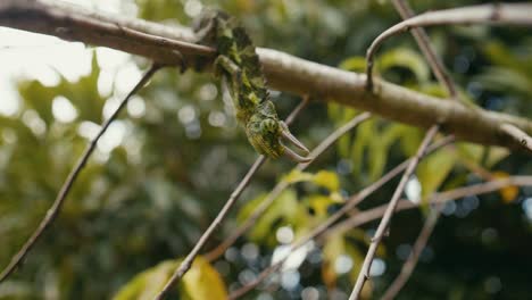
Depth estimate for the green chameleon at (246,84), please. Give it in meters. Tell me briefly. Answer: The depth at the green chameleon at (246,84) is 0.622 m.
